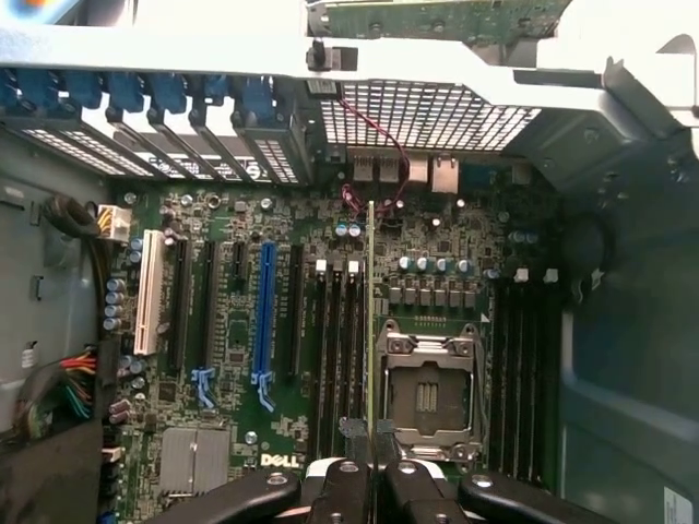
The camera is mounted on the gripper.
What's the camera's distance to the spot at (22, 259), in centimeters? Digits only.
Answer: 23.9
distance from the spot at (22, 259) to the processor socket at (428, 400), in centimeters? Digits only.
Answer: 26.4
What is the depth value of the spot at (233, 233), in centimeters? Digits only.
Answer: 31.1
Give the 3D distance separating the spot at (233, 233) and the spot at (589, 259). [centimeters] Digits only.
Answer: 24.0
Answer this for the image: the spot at (232, 229) closer to the camera than the spot at (589, 259)?
Answer: No.
How far does the processor socket at (428, 400) lie from the point of view of this shot, in centimeters? Digits only.
Answer: 29.7
Estimate the true distance between the spot at (232, 229) and the spot at (281, 115). [centimeters] Digits only.
Answer: 12.8
Tell me the distance between the camera and the spot at (612, 33). [centimeters] Digits only.
Answer: 33.9
